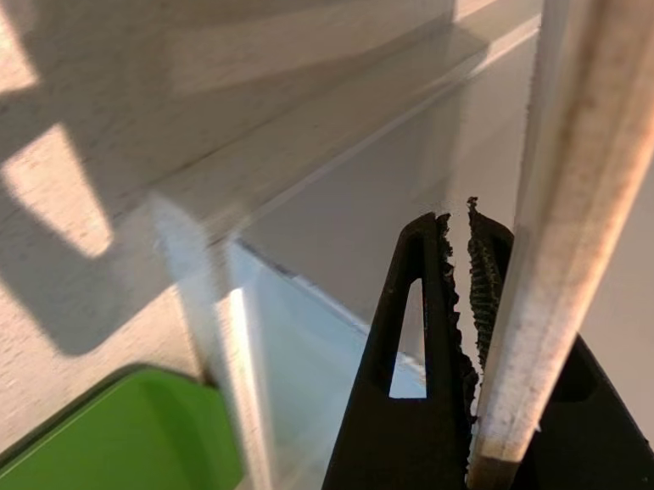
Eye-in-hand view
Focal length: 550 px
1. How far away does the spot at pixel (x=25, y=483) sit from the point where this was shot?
Its depth is about 32.4 cm.
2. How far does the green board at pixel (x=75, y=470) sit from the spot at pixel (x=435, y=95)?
Roughly 32.6 cm in a straight line.
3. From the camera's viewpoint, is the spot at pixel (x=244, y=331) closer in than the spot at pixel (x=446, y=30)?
Yes
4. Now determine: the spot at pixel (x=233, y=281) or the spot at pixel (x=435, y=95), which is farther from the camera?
Farther: the spot at pixel (x=435, y=95)
